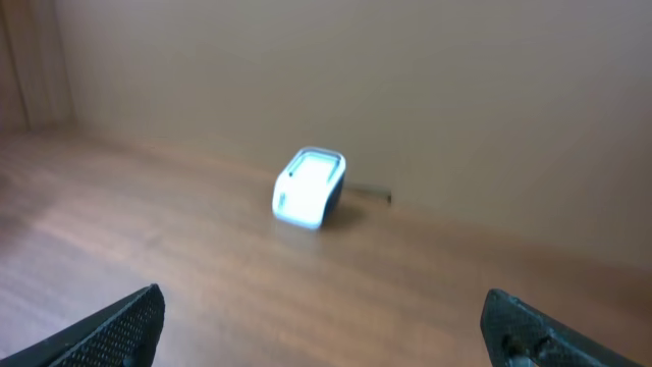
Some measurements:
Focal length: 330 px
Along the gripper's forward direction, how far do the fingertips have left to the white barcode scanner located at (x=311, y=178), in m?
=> around 0.414 m
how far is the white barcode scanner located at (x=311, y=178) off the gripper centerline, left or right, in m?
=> left 0.022 m
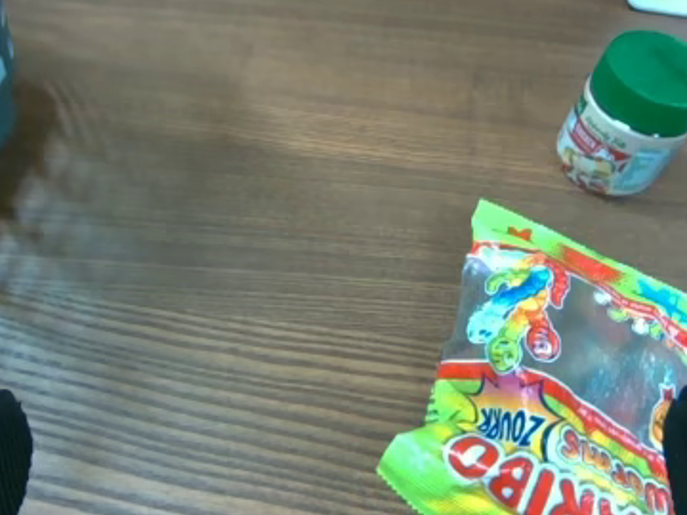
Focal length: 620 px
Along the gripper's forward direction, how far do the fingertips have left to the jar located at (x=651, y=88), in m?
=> around 0.263 m
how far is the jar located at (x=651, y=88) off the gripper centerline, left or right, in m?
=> right 0.166 m
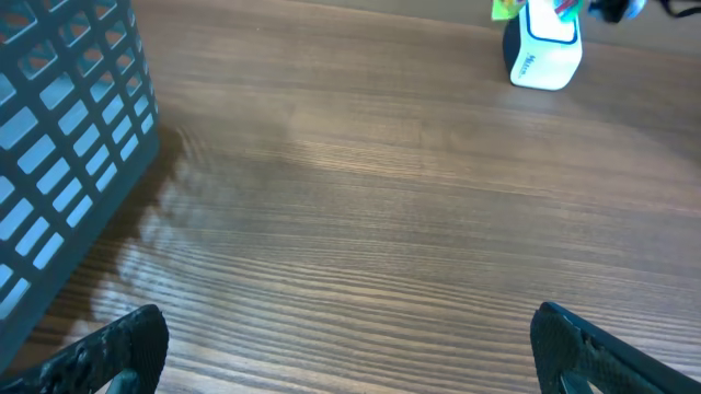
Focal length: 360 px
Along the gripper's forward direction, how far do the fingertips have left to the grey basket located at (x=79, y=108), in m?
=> around 0.182 m
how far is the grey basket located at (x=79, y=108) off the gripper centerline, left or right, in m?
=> left 0.194 m
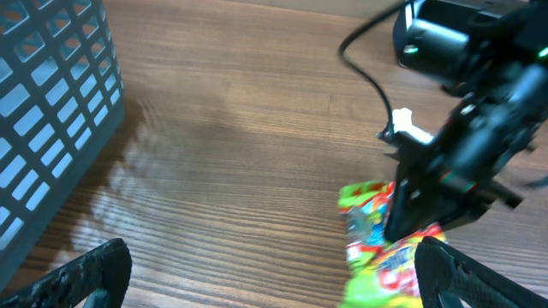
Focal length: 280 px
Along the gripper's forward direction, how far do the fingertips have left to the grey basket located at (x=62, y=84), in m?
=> around 0.177 m
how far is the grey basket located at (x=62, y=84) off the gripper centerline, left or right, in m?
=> left 0.190 m
